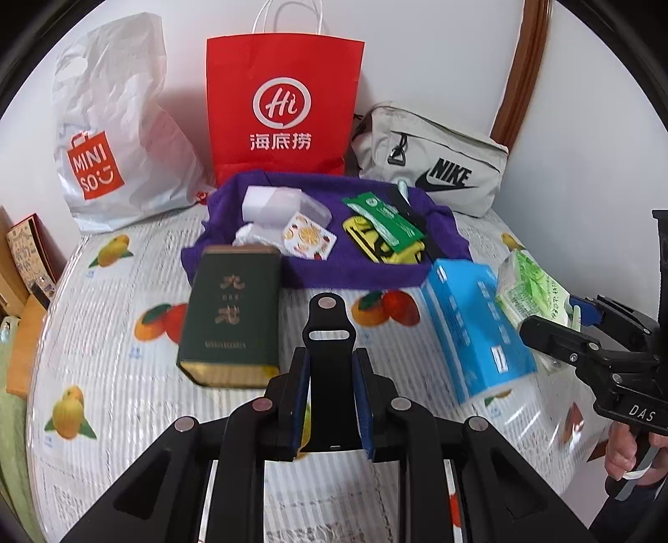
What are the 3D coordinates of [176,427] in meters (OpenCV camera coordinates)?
(-0.048, 0.043, 0.061)

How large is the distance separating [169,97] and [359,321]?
0.51 meters

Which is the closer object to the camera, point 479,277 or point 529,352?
point 529,352

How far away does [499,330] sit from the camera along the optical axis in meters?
0.22

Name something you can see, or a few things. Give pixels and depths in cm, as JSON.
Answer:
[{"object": "dark green tin box", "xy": [230, 322], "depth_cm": 18.2}]

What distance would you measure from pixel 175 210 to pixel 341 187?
0.931 feet

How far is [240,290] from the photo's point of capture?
7.91 inches

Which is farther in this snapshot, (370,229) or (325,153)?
(325,153)

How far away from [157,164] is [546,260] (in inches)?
33.68

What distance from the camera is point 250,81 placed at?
260 mm

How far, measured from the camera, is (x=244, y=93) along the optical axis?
0.27 m

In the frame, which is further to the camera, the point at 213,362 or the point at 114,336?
the point at 114,336

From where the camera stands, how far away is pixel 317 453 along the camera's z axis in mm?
183

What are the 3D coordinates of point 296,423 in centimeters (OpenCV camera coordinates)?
(-1.1, 4.2, 7.4)

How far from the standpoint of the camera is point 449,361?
24.9 centimetres

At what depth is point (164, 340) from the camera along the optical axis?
0.22 meters

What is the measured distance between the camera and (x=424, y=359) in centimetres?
25.6

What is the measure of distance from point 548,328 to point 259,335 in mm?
190
